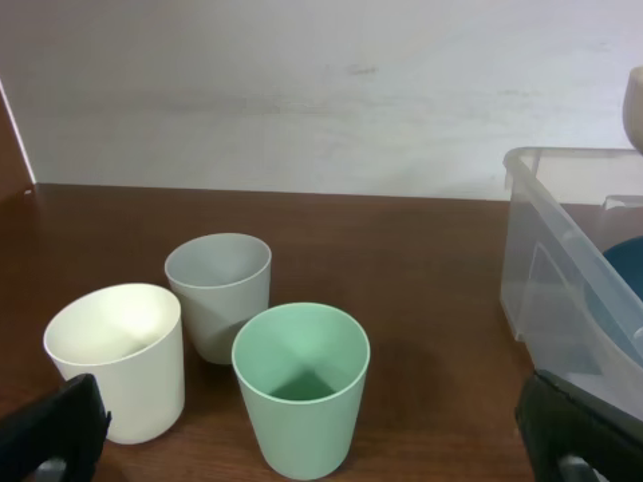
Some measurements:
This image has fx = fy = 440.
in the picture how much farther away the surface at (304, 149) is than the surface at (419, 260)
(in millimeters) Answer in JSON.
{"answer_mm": 141}
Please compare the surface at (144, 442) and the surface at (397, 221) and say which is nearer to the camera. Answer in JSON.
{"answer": "surface at (144, 442)"}
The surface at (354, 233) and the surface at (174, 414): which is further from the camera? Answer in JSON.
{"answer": "surface at (354, 233)"}
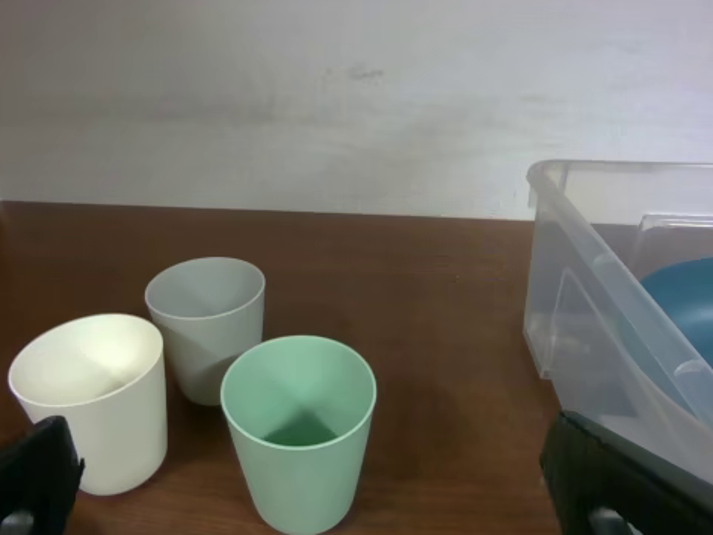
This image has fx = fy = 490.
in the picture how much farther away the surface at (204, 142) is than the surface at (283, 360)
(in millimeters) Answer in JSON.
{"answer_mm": 334}
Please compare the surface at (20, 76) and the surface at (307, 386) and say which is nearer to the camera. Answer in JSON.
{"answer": "surface at (307, 386)"}
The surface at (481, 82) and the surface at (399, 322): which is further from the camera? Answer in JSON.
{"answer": "surface at (481, 82)"}
